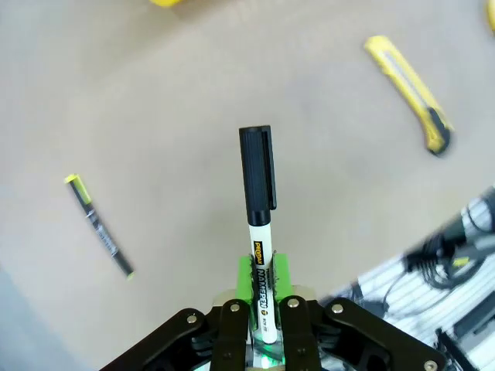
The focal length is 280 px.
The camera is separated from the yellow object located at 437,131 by 9 inches.
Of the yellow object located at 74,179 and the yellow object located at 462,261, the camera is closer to the yellow object located at 74,179.
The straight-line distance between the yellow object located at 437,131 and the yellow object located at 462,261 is 13 inches.
